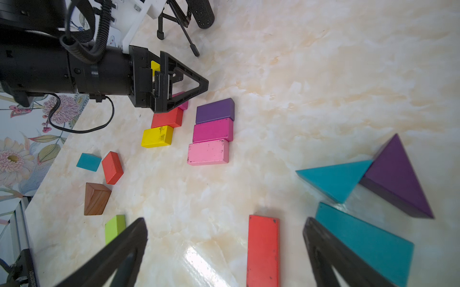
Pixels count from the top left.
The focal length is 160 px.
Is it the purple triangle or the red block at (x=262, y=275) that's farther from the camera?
the red block
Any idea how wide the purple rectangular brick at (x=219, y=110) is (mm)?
28 millimeters
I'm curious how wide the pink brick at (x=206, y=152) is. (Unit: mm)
30 millimeters
